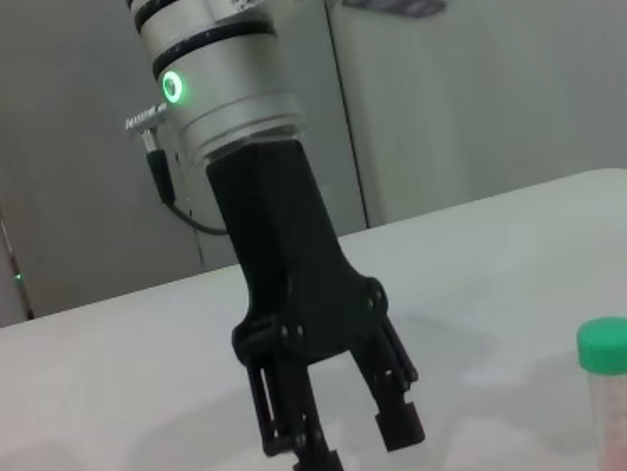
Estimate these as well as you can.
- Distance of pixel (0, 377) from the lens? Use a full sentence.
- The z-distance from the camera to pixel (0, 377) is 64.4 cm.
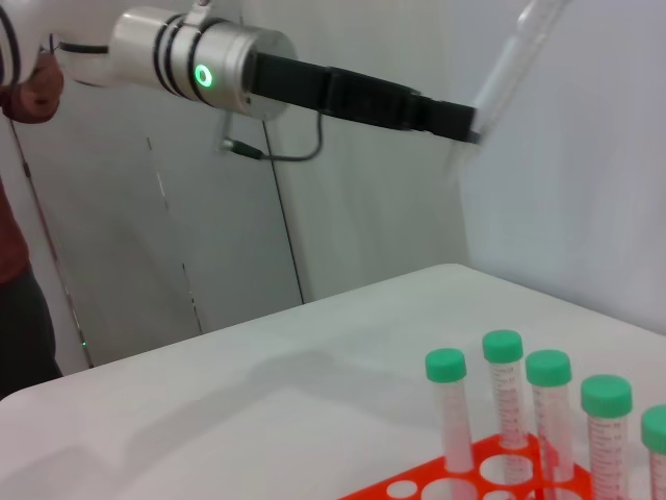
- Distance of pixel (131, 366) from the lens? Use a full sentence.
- The z-distance from the camera to pixel (131, 366) is 68.9 cm.
